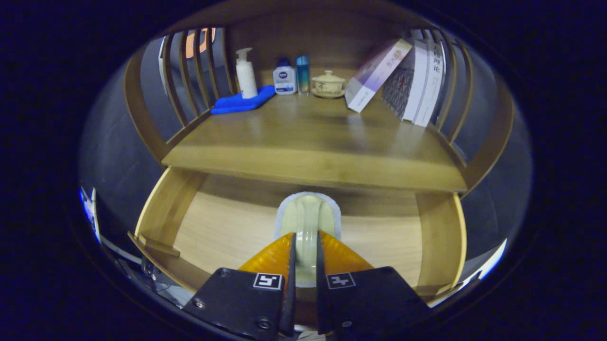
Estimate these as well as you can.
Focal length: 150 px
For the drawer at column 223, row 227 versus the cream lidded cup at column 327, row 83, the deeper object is the cream lidded cup.
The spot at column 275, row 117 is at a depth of 27cm.
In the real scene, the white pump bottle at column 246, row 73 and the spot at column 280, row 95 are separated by 12cm, point to point.
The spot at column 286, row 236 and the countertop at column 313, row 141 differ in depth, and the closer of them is the spot at column 286, row 236.
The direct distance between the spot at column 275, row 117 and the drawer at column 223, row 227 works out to 26cm.
